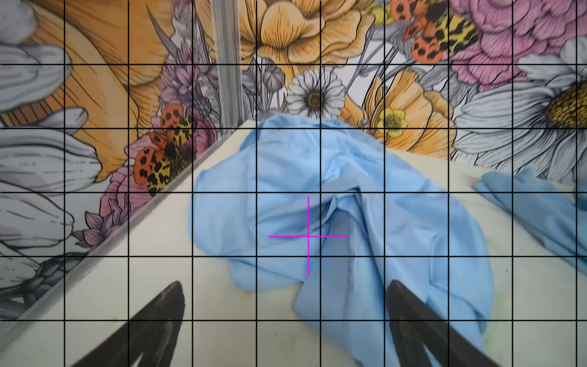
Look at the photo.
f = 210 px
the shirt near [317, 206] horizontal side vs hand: right
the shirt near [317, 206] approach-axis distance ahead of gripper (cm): 10
